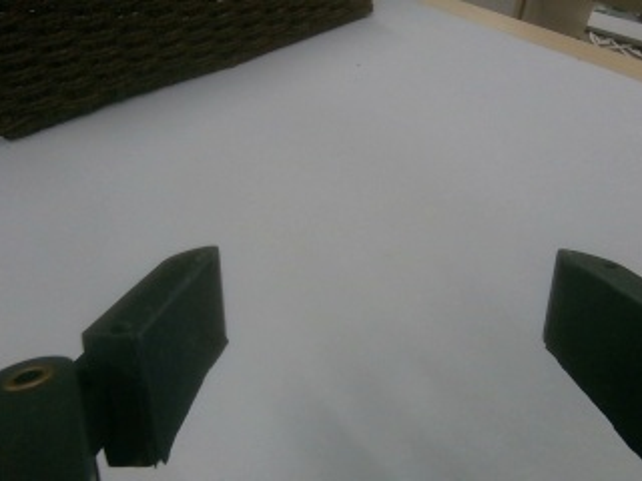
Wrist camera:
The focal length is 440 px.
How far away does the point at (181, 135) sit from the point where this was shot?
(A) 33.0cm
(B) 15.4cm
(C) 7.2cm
A

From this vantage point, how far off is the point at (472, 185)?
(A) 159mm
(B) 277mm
B

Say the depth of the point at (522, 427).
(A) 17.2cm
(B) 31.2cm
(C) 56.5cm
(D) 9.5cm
A

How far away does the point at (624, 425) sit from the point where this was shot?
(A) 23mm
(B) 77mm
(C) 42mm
B

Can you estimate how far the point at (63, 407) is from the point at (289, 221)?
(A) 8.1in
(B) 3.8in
A

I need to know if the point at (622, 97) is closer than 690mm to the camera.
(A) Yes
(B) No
A

